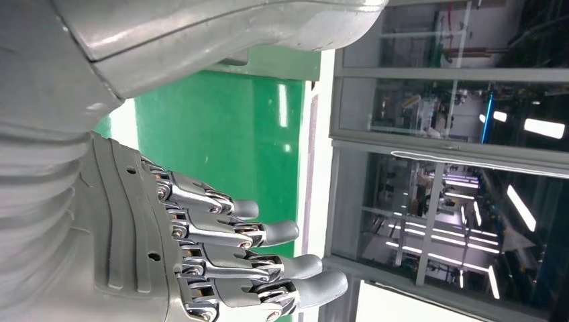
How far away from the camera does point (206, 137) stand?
1.753ft

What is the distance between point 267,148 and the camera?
0.720 metres

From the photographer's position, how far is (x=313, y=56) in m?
0.792
